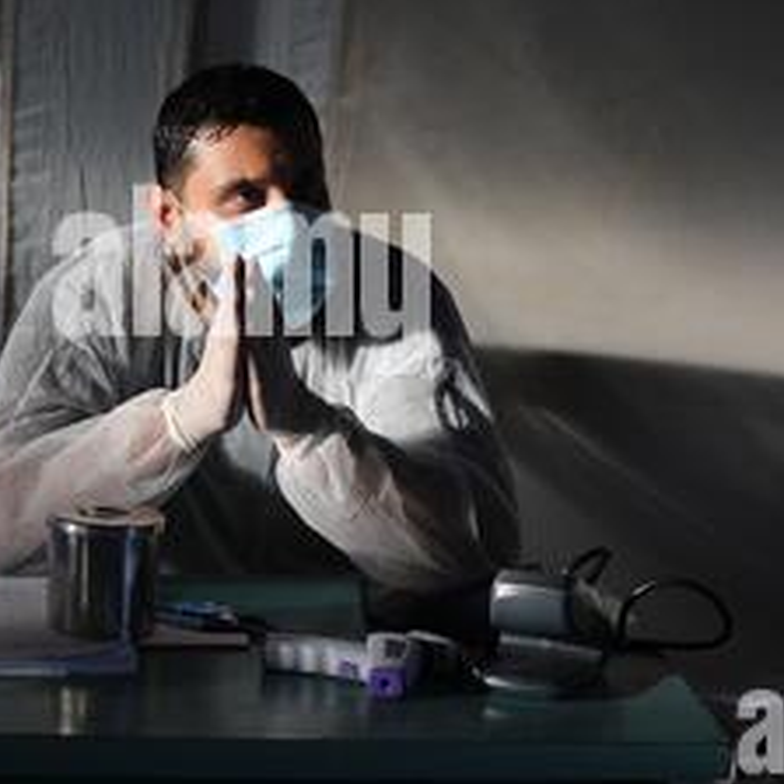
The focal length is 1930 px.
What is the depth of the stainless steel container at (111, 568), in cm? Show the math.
Edges: (103, 508), (103, 641)
Physical span ~ 10.8 cm
Apparent span = 641 - 508 = 133 px
Depth = focal length * physical span / apparent span = 1930 * 10.8 / 133 = 156.7 cm
